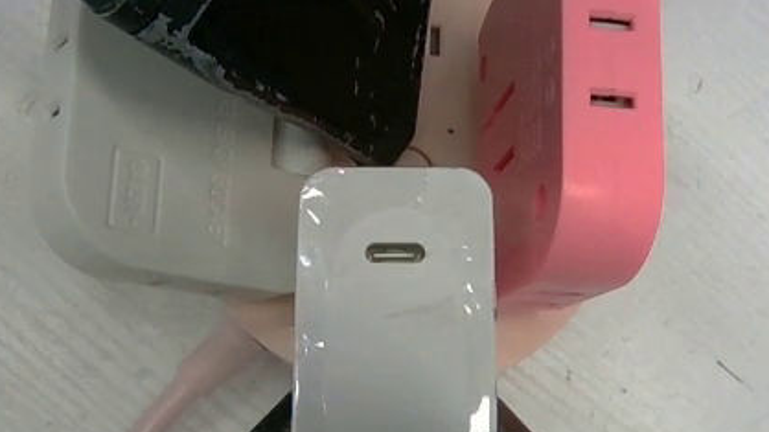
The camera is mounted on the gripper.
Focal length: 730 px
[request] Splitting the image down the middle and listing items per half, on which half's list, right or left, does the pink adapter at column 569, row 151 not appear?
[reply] left
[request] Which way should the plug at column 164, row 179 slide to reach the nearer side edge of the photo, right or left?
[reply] left
